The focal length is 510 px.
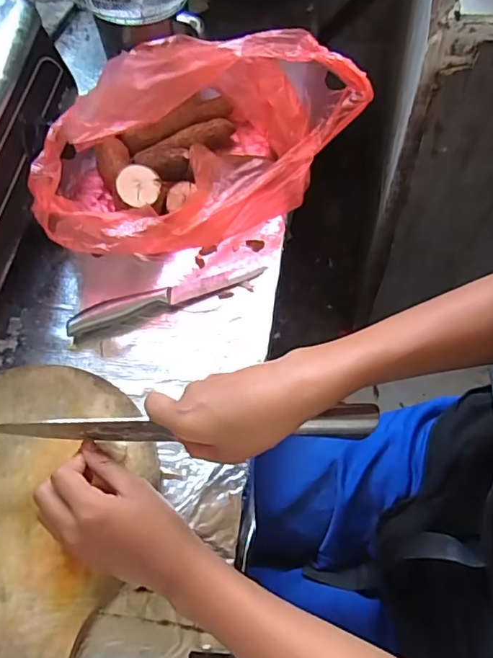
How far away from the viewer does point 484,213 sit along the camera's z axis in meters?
0.689

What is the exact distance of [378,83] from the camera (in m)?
1.066

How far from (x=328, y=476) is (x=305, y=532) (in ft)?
0.205

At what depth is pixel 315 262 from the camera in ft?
4.129

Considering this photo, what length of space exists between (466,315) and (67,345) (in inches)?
15.36

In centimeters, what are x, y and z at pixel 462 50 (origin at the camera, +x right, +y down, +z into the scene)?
(23.5, -30.4, 54.1)

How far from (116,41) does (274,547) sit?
25.76 inches

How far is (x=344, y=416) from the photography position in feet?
1.331

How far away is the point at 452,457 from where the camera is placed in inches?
18.47

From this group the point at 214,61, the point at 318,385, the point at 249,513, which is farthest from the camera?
the point at 214,61

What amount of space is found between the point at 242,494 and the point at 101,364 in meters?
0.197

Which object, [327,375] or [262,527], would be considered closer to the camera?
[327,375]

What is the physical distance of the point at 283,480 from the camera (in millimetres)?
524

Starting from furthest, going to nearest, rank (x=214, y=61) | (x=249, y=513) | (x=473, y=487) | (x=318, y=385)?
(x=214, y=61), (x=249, y=513), (x=473, y=487), (x=318, y=385)

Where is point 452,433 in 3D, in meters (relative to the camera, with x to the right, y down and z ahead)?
(0.203, 0.102, 0.492)

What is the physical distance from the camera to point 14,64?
51.6 cm

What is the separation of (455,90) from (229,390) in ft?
1.468

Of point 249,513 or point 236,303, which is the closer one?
point 249,513

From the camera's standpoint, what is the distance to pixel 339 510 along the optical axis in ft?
1.671

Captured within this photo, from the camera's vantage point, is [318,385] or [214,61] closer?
[318,385]

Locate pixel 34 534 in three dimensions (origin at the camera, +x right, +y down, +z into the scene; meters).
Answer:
(-0.180, 0.175, 0.446)

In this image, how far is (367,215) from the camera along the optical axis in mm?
1296

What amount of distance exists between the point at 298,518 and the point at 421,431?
15.5cm
